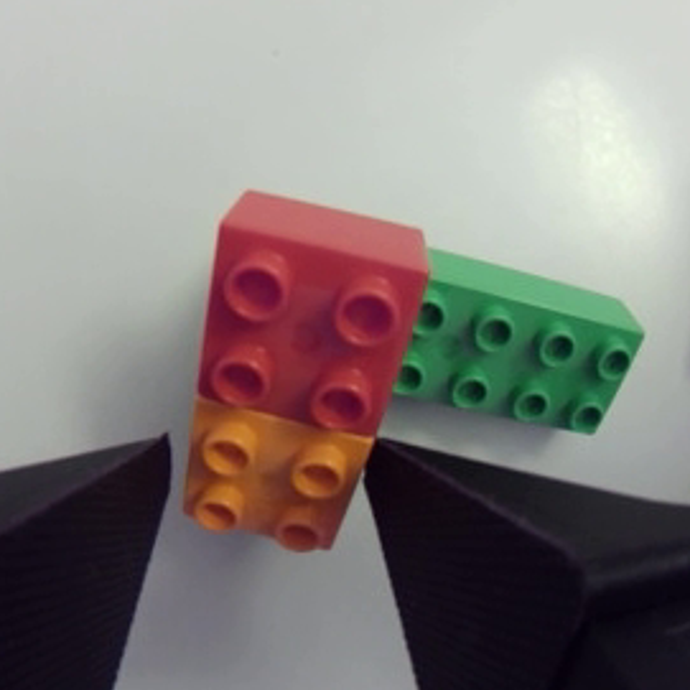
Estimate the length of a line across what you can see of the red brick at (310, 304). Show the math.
Physical span ≈ 4.3 cm
Endpoints: (284, 416), (333, 213)
Apparent span = √((333 - 284)² + (416 - 213)²) = 209 px
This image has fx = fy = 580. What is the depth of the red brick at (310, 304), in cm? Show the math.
Distance from the camera = focal length · physical span / apparent span = 580 · 4.3 / 209 = 11.9 cm
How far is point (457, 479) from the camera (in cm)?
8.9
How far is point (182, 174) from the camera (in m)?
0.158
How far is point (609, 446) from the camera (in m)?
0.143
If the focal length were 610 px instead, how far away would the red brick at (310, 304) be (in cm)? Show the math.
Distance from the camera = focal length · physical span / apparent span = 610 · 4.3 / 209 = 12.6 cm
